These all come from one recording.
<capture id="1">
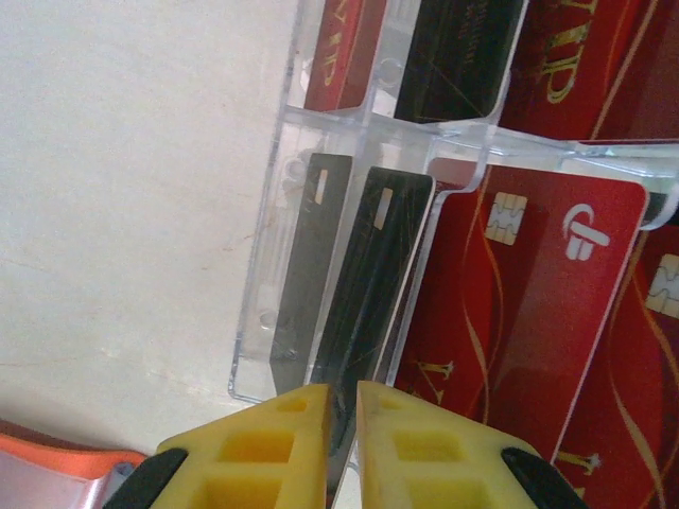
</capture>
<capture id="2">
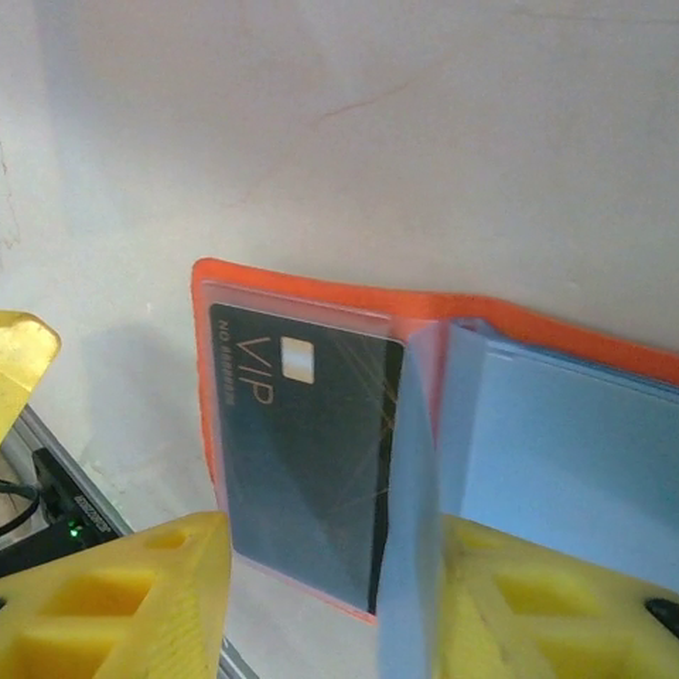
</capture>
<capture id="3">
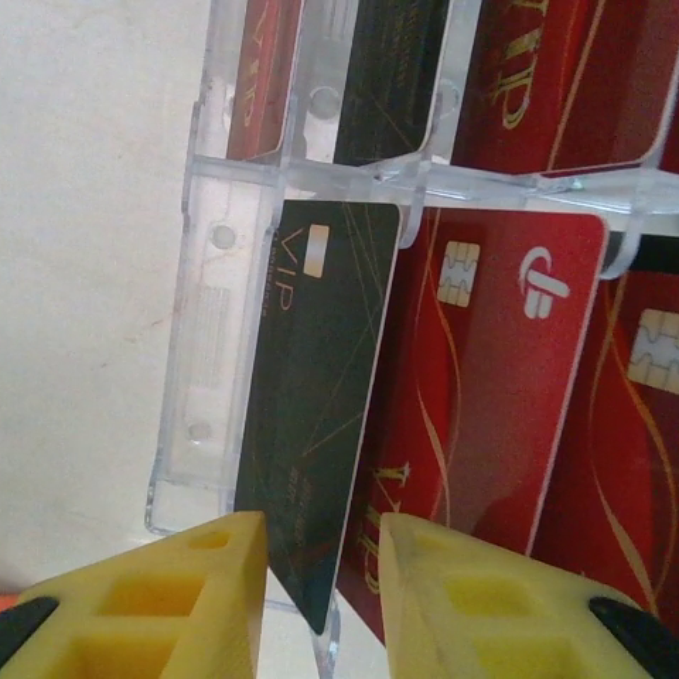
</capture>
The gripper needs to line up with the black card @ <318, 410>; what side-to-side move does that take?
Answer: Left: 0.1 centimetres
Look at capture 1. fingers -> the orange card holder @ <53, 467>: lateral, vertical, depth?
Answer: Left: 11.8 centimetres, down: 8.2 centimetres and forward: 4.2 centimetres
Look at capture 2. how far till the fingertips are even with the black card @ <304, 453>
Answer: 4.0 centimetres
